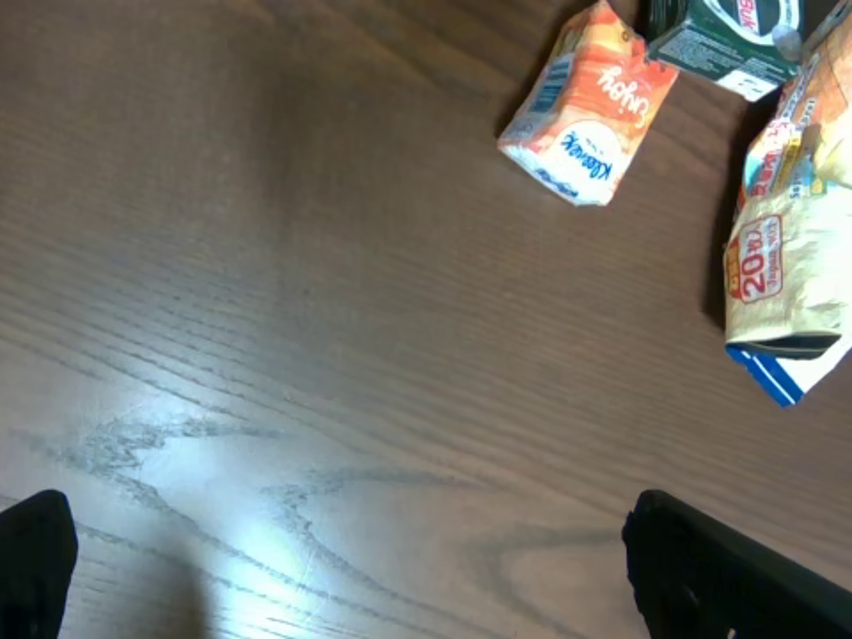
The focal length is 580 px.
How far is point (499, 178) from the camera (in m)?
0.280
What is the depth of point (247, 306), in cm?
27.5
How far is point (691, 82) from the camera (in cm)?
28.3
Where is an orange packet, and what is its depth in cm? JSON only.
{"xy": [575, 132], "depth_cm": 24.4}
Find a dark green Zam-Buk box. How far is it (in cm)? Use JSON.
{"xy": [728, 41], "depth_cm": 23.8}
